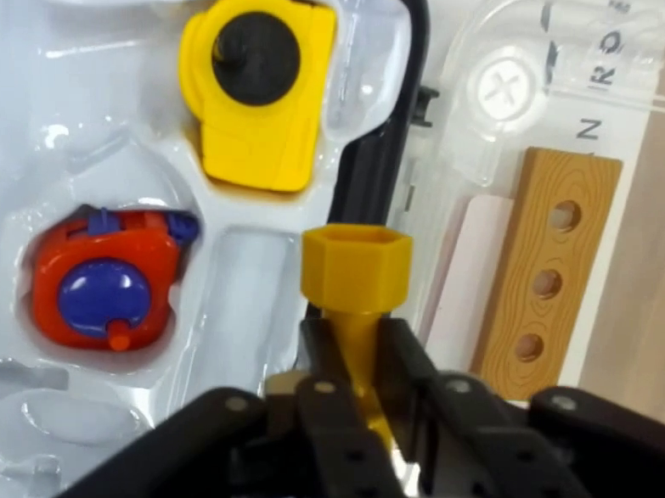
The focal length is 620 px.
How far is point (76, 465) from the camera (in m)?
0.254
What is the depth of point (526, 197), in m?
0.258
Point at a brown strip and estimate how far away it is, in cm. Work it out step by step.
Pixel: (556, 250)
Opposite edges: (499, 264), (585, 285)
Apparent size = √((585 - 499)² + (285 - 264)²) = 89 px
Real size ≈ 3.8 cm
Distance from the camera = focal length · real size / apparent size = 620 · 3.8 / 89 = 26.5 cm
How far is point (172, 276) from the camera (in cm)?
22.9
